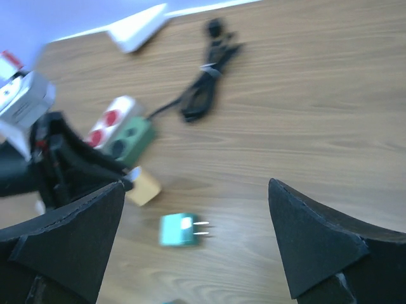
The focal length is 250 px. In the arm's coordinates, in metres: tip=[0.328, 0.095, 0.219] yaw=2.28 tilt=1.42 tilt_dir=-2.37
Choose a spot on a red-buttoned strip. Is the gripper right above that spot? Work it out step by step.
Red-buttoned strip: pixel (109, 120)
Where the gripper would land: (264, 244)
Error right in the image ≈ -0.242 m
Error up in the image ≈ 0.229 m
Image right, in the arm's axes = (cos(yaw), sin(yaw)) = (cos(2.28), sin(2.28)) = (-0.651, 0.759)
Image up, in the arm's axes = (-sin(yaw), cos(yaw)) = (-0.759, -0.651)
Move = error right * image right + error up * image up = -0.242 * (-0.651, 0.759) + 0.229 * (-0.759, -0.651) = (-0.016, -0.333) m
Goal = tip + move = (0.328, 0.095) + (-0.016, -0.333) = (0.312, -0.238) m
Distance to move = sqrt((-0.016)^2 + (-0.333)^2) = 0.333 m
Lined up (within 0.02 m)? 0.333 >= 0.02, so no
